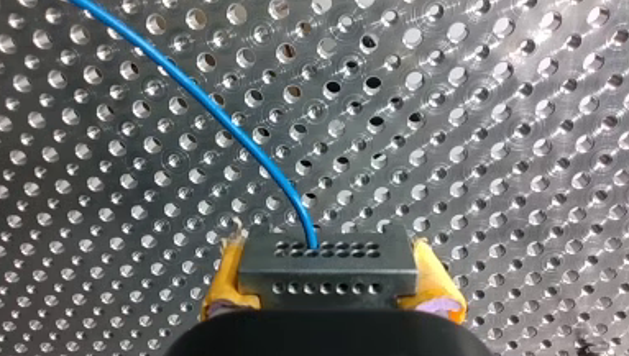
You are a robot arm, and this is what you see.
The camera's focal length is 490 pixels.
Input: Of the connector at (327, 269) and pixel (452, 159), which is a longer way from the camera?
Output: Pixel (452, 159).
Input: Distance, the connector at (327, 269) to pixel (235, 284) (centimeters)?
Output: ~2.3 cm.
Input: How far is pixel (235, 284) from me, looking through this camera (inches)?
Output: ~4.7 in.
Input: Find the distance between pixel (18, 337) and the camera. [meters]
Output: ~0.344 m.
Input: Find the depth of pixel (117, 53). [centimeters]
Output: ~24.9 cm.
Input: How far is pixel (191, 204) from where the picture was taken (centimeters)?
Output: ~28.2 cm.
